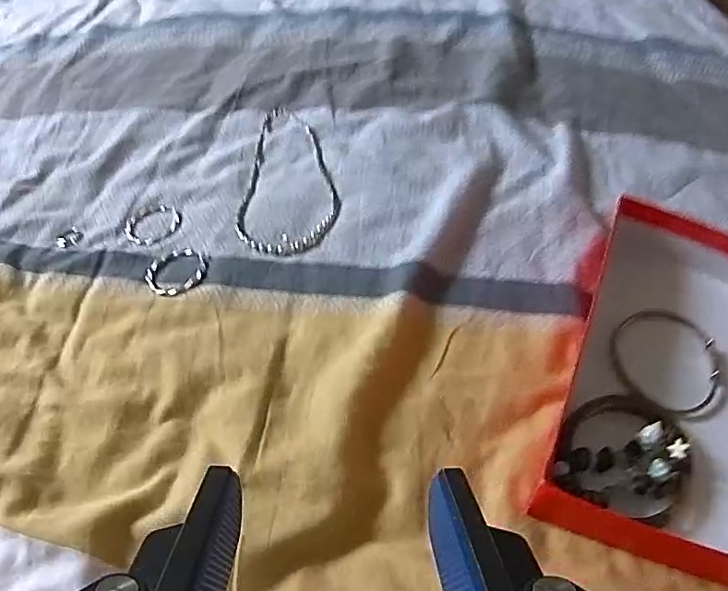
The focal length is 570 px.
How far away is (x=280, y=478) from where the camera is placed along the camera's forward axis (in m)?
0.252

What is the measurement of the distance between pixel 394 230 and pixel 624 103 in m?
0.291

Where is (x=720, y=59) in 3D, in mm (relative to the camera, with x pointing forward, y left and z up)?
(566, -445, 302)

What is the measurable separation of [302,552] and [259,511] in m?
0.027

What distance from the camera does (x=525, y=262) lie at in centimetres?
34.0

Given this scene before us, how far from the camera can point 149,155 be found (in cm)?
44.1

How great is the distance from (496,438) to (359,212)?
0.175 meters

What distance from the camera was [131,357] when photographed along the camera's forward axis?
1.000 ft

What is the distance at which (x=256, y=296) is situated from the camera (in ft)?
1.088

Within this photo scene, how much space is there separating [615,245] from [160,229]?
1.009 ft

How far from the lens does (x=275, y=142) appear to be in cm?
43.9

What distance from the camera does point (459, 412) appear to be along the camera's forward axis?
28.0 centimetres

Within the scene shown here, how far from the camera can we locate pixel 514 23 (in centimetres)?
59.4

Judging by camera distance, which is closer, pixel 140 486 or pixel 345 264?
pixel 140 486

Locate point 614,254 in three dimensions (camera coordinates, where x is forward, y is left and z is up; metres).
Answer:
(0.343, -0.162, 0.029)

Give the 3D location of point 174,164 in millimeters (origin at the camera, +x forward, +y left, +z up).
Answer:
(429, 149, 106)

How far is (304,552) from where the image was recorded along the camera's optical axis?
23.1 centimetres

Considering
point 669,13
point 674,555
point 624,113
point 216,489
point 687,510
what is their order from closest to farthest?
point 216,489 < point 674,555 < point 687,510 < point 624,113 < point 669,13

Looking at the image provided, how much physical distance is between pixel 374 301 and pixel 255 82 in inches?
11.82

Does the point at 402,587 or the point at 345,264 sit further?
the point at 345,264

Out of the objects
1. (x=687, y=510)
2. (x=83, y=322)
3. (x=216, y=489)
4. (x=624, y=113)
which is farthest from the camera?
(x=624, y=113)

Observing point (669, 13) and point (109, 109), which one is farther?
point (669, 13)
